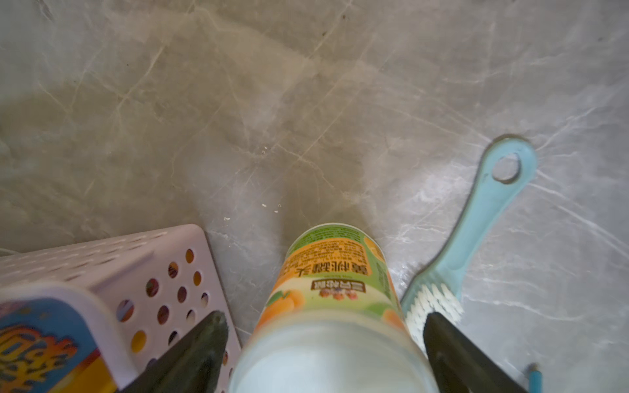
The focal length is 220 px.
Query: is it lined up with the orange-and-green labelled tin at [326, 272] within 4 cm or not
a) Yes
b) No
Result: a) Yes
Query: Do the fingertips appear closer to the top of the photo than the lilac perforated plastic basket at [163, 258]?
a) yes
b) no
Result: b) no
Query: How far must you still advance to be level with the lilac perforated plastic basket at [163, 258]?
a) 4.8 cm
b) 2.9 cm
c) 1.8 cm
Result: b) 2.9 cm
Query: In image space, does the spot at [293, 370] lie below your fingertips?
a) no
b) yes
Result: b) yes
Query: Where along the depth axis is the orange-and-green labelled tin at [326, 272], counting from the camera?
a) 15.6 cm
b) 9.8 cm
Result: b) 9.8 cm
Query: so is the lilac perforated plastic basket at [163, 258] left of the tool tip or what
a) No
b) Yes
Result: b) Yes
